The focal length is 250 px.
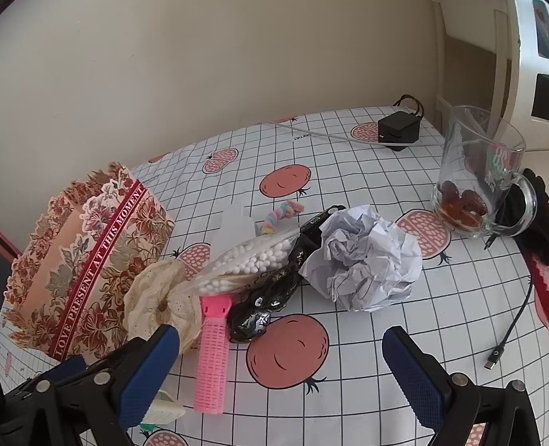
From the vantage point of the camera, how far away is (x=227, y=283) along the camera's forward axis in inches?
7.05

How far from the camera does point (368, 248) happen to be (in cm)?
15.5

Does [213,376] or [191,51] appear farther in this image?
[191,51]

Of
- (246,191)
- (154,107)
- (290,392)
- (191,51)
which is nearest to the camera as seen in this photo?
(290,392)

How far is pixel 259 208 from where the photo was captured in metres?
0.28

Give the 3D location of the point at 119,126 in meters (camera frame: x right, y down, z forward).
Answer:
(-0.364, -0.241, 0.467)

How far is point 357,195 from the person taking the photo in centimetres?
25.2

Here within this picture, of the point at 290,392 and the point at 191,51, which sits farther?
the point at 191,51

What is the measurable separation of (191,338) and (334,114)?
0.40 metres

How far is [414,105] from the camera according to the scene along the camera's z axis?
1.536ft

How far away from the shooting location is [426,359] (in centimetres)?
6.6

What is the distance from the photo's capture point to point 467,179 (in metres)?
0.17

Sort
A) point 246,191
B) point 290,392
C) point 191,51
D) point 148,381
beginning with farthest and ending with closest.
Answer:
point 191,51 > point 246,191 > point 290,392 > point 148,381

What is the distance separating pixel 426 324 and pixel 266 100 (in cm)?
48.7

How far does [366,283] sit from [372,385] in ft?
0.25

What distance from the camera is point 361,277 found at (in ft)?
0.51

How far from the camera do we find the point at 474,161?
0.15m

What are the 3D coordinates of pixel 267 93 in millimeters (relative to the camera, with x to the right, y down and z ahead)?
(-15, -273, 466)

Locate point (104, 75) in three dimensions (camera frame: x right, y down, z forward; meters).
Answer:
(-0.370, -0.342, 0.371)

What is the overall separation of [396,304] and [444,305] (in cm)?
4.3

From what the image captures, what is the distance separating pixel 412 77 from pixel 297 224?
46.3 cm

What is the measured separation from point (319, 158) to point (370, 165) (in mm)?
68

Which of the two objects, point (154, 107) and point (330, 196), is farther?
point (154, 107)
